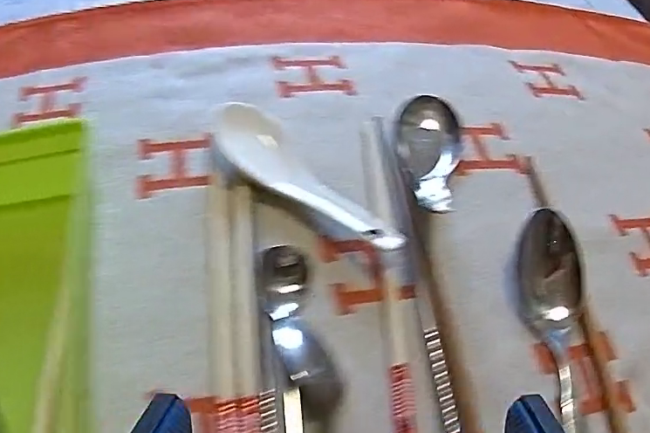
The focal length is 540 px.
Tallying items from right to left across the image, does the white spoon @ (249, 140) get tallied before the metal spoon @ (424, 129)?
no
Is it wrong to say the white spoon @ (249, 140) isn't to the right of the metal spoon @ (424, 129)?
no
